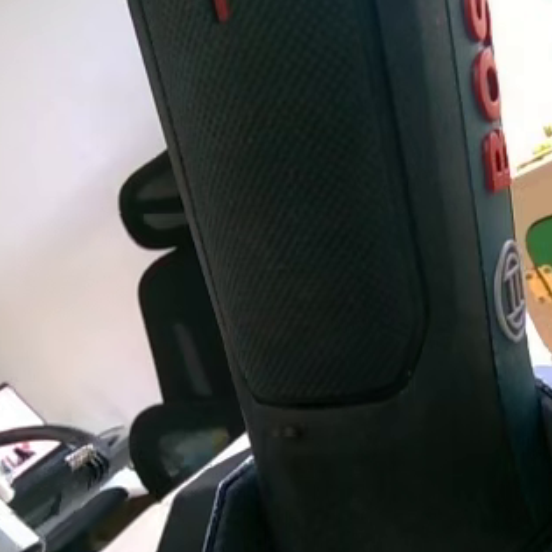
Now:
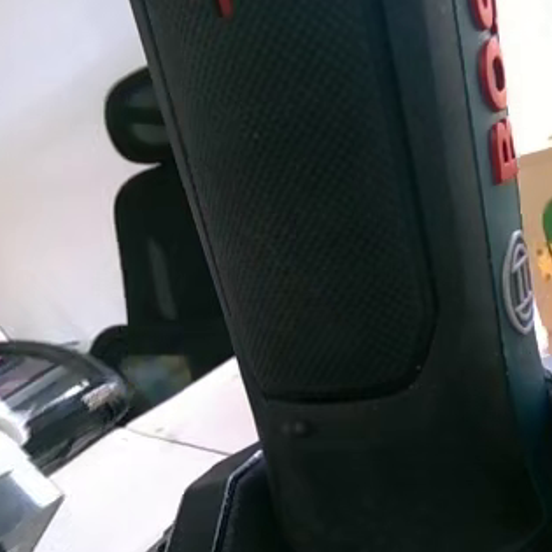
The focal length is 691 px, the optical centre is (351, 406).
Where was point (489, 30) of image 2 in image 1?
on the gripper
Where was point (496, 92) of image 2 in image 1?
on the gripper
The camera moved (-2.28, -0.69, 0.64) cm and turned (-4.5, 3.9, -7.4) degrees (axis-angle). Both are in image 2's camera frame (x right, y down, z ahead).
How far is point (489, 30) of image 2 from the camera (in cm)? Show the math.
In image 1: it moves with the camera, so can't triangulate
Depth ≈ 6.5 cm
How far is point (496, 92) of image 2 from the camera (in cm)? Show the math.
In image 1: it moves with the camera, so can't triangulate
Depth ≈ 6.7 cm
